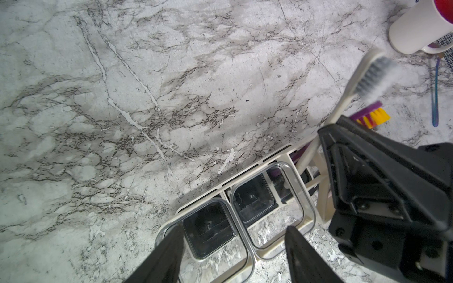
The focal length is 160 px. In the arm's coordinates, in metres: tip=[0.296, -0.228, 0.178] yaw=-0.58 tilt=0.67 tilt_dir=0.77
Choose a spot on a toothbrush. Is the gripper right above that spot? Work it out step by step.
Toothbrush: pixel (376, 81)
Where the gripper would land: (219, 209)
Error right in the image: about 0.078 m
Error up in the image: about 0.081 m
Image right, in the arm's axes = (cos(yaw), sin(yaw)) = (cos(-0.58), sin(-0.58)) = (0.836, -0.548)
Image up, in the arm's axes = (-sin(yaw), cos(yaw)) = (0.548, 0.836)
Move = error right * image right + error up * image up = 0.078 * (0.836, -0.548) + 0.081 * (0.548, 0.836) = (0.110, 0.025) m
Goal = tip + move = (0.296, -0.228) + (0.110, 0.025) = (0.406, -0.203) m
Length of the move = sqrt(0.110^2 + 0.025^2) = 0.113 m
Lined up (within 0.02 m)? 0.113 >= 0.02, so no
